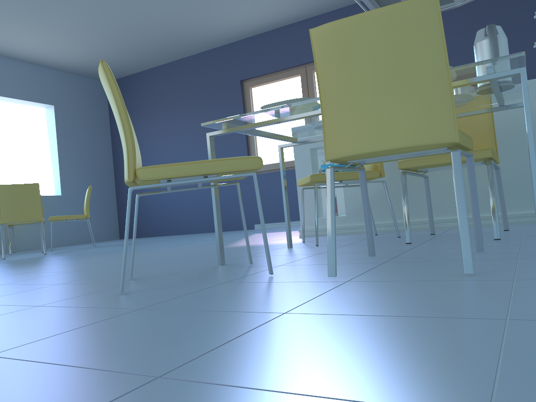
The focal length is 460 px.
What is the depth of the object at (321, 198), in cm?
353.8
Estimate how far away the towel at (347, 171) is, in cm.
264.4
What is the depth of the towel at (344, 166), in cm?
264.1
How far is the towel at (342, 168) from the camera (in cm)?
264.2
